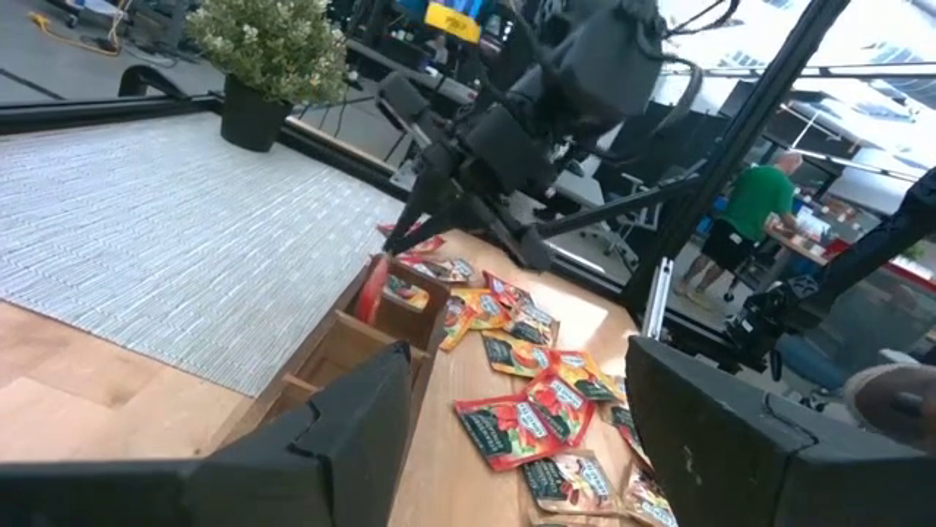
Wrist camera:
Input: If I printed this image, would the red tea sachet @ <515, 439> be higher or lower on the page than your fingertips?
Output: Lower
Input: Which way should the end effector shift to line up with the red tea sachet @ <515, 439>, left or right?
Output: Right
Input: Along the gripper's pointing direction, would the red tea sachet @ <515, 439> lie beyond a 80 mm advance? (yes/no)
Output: Yes
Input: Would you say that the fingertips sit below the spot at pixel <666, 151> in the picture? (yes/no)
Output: Yes
